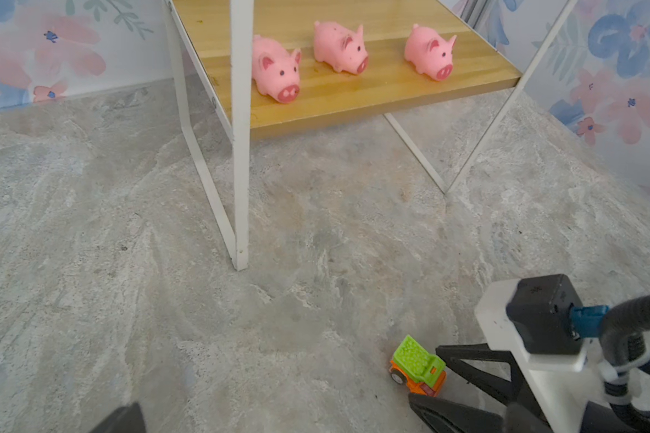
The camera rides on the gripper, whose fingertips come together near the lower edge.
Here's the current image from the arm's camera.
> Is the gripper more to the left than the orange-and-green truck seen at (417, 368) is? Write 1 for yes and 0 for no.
1
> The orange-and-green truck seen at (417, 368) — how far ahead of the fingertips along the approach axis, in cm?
16.1 cm.
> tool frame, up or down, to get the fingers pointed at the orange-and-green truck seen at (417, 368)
Down.
